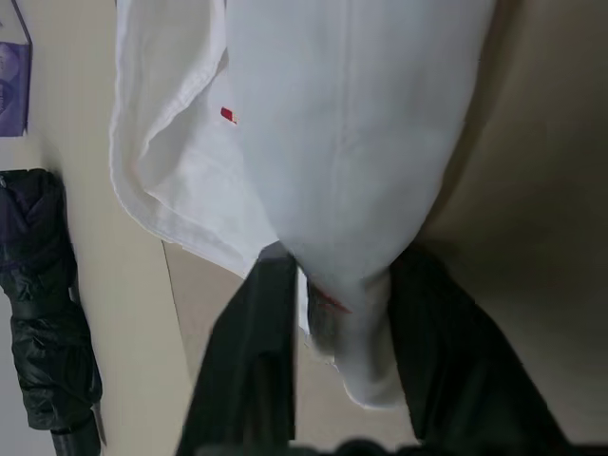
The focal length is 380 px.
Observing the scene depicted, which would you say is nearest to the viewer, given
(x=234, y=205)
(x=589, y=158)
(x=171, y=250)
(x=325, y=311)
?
(x=589, y=158)

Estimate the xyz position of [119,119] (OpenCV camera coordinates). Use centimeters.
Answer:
(-7.4, -4.5, 15.1)

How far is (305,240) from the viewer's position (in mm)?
74

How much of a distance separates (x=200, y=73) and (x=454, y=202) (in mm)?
102

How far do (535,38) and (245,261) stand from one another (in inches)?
4.44

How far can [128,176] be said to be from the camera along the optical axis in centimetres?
16.8

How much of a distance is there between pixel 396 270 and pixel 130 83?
0.134m

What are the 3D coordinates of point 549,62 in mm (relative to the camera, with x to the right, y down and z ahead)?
(42, -28, 61)

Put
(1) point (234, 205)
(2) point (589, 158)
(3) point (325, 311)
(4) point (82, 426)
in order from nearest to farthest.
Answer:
(2) point (589, 158)
(3) point (325, 311)
(1) point (234, 205)
(4) point (82, 426)

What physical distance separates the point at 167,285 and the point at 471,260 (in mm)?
150

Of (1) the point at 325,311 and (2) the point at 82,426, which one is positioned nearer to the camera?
(1) the point at 325,311

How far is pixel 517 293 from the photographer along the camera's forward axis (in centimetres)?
7.1

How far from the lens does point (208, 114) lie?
0.135 meters

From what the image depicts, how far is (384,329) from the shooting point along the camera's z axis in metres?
0.082

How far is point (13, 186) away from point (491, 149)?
1.112 feet

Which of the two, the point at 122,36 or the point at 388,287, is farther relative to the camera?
the point at 122,36

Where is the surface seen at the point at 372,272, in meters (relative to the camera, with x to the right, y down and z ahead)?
(0.014, 0.008, 0.075)

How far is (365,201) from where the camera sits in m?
0.068

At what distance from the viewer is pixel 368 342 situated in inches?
3.28

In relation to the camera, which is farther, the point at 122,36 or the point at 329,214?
the point at 122,36

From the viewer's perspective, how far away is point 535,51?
6.2 cm

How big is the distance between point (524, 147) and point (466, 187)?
0.039ft

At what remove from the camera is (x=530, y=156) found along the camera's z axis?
6.6 centimetres
